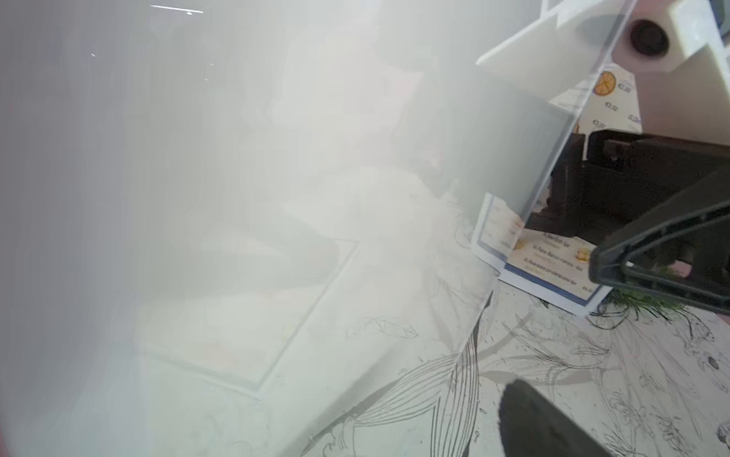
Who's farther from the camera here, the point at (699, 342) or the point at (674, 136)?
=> the point at (699, 342)
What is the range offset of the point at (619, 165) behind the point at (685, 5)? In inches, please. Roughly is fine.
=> 3 in
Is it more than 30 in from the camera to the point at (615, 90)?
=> no
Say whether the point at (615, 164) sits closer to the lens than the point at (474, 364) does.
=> yes
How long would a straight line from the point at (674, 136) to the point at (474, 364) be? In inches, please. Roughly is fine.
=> 9 in
